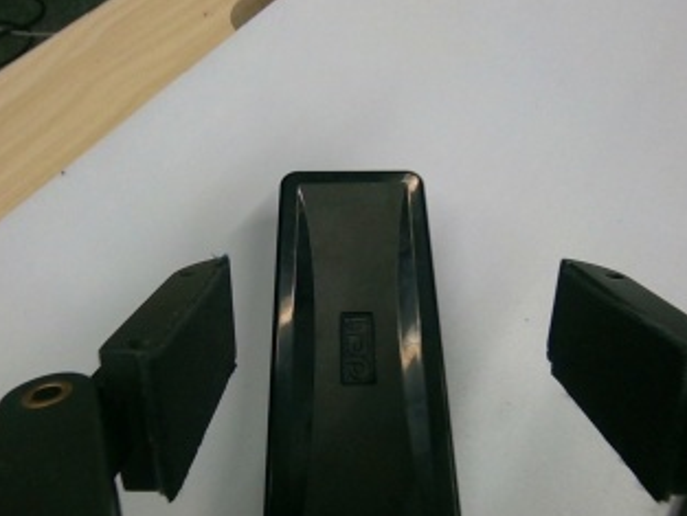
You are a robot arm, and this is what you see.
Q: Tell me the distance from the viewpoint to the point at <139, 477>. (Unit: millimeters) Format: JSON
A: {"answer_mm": 72}
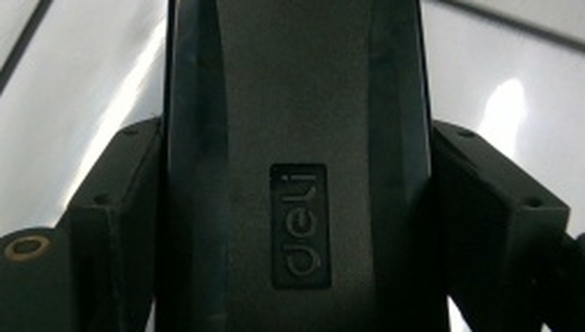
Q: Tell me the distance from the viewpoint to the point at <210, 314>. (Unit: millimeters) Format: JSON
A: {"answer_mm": 76}
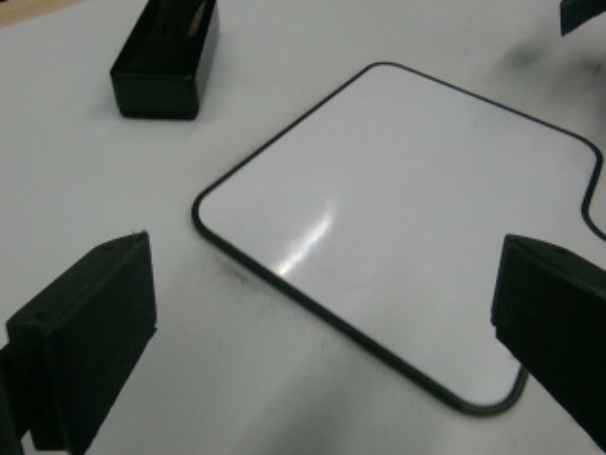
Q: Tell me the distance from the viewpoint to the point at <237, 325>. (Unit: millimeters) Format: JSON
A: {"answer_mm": 168}
